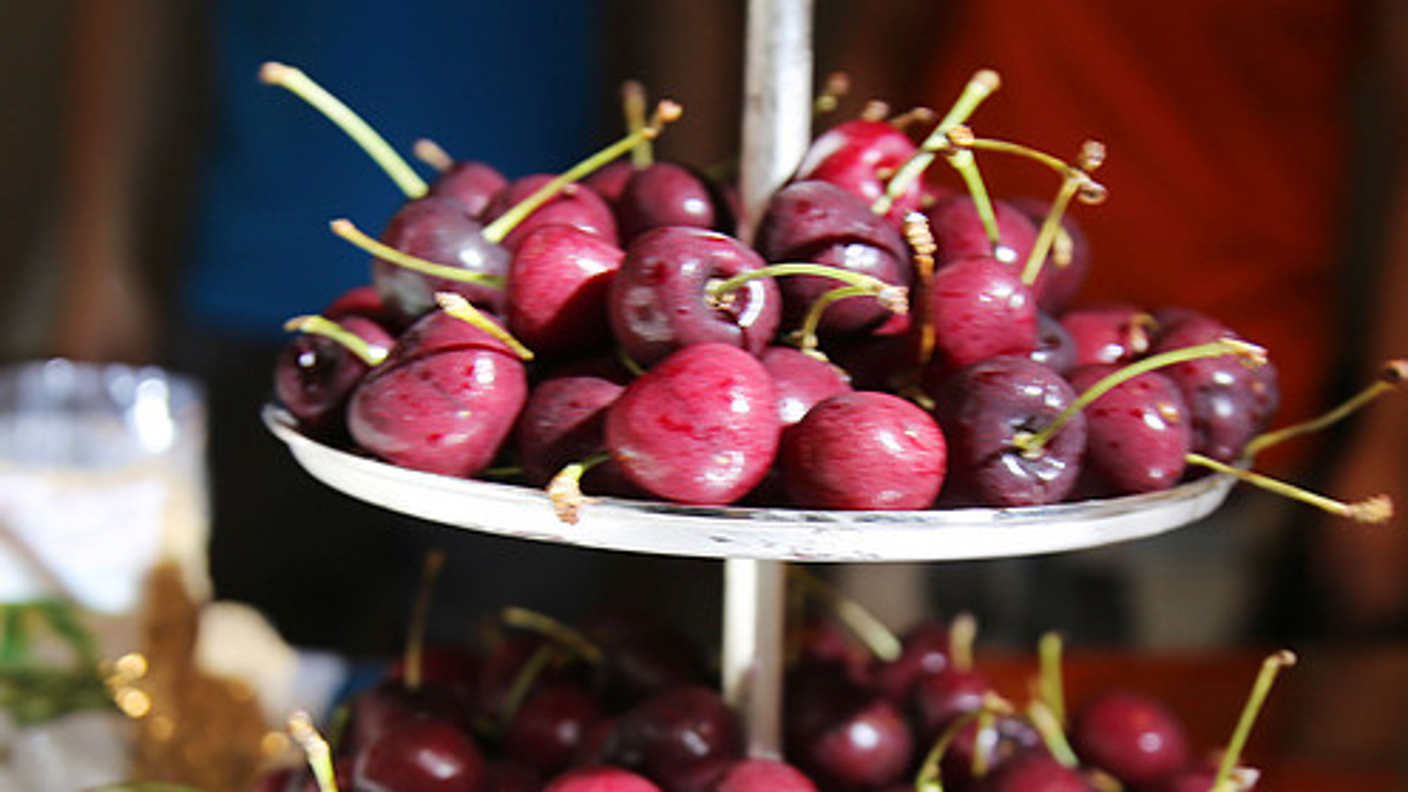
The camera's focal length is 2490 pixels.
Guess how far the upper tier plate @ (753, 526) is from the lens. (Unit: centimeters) 36.2 cm
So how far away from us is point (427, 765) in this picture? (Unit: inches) 17.5 in
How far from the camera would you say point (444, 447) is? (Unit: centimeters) 38.0 cm
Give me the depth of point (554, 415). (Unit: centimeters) 38.5 cm
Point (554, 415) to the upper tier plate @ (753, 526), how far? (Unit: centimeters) 4.3 cm
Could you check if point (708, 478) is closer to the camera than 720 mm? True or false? true
